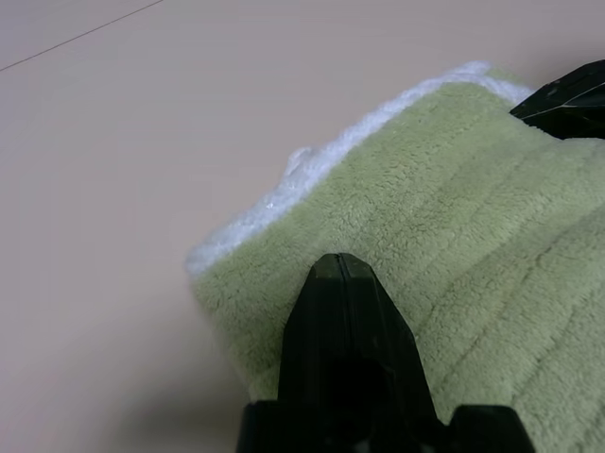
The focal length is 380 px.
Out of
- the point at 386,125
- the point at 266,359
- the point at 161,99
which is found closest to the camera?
the point at 266,359

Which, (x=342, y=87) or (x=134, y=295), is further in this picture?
(x=342, y=87)

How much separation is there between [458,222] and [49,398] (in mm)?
150

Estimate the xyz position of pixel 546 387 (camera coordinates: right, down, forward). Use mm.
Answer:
(61, 40, 92)

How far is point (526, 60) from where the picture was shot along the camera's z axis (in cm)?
20.8

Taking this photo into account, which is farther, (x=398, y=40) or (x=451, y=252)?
(x=398, y=40)

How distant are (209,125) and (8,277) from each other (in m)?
0.116

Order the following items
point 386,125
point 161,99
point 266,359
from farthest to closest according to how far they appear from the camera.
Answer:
point 161,99 > point 386,125 > point 266,359

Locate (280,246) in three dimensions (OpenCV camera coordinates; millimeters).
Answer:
(-7, 6, 128)

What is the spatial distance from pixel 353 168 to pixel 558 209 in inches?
2.71

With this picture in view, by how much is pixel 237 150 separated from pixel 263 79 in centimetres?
6.0

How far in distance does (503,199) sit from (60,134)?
8.92 inches

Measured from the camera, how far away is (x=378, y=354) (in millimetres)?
72

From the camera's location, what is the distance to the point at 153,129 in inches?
8.06

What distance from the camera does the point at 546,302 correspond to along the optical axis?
0.337 feet

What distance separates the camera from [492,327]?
0.334ft

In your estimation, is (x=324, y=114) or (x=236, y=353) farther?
(x=324, y=114)

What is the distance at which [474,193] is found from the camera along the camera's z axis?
0.414 ft

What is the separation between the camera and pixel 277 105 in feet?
0.679

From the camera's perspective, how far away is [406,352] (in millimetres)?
76

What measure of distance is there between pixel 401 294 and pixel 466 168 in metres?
0.055

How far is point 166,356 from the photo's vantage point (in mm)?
131

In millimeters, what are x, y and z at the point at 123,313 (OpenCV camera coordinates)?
(-69, 33, 143)
